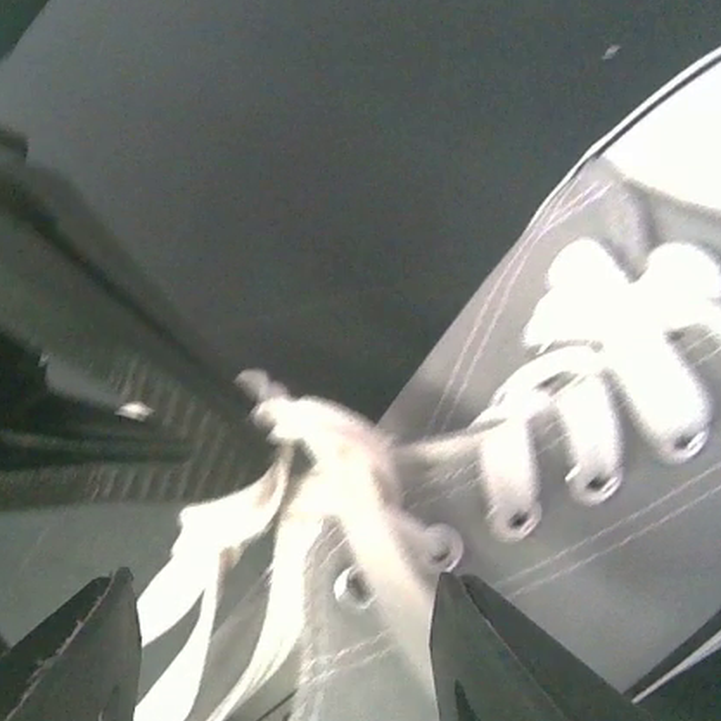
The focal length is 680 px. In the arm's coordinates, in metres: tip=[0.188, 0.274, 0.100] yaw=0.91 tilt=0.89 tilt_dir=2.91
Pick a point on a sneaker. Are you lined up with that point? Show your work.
Sneaker: at (597, 450)
Spot straight below the gripper: (372, 610)
Error right in the picture: about 0.041 m
Error up in the picture: about 0.028 m
Picture right, in the arm's axes = (cos(yaw), sin(yaw)) = (cos(0.91), sin(0.91)) = (0.614, 0.790)
Picture up, in the arm's axes = (-sin(yaw), cos(yaw)) = (-0.790, 0.614)
Move = error right * picture right + error up * picture up = 0.041 * (0.614, 0.790) + 0.028 * (-0.790, 0.614) = (0.003, 0.050) m
New position = tip + move = (0.188, 0.274) + (0.003, 0.050) = (0.191, 0.324) m
Distance to move = sqrt(0.003^2 + 0.050^2) = 0.050 m
Lined up (within 0.02 m)? 0.050 >= 0.02, so no
